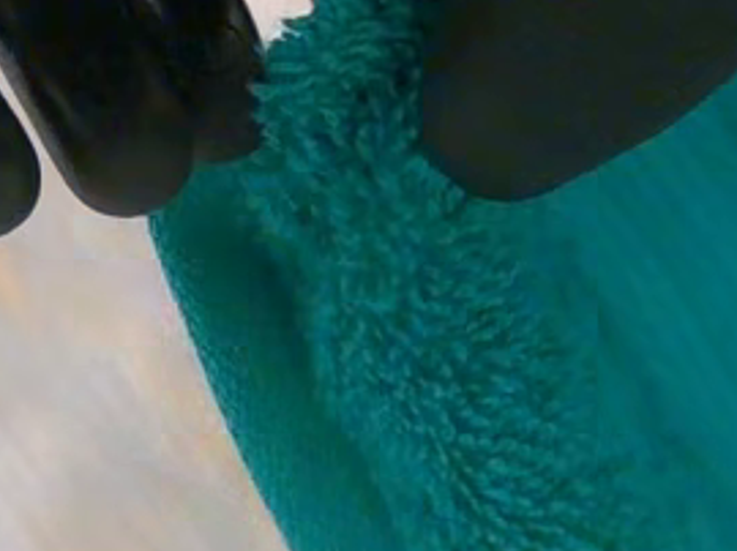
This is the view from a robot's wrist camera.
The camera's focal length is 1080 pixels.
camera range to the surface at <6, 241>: 0.576 m
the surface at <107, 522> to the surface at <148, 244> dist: 0.147 m
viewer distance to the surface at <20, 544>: 0.545 m
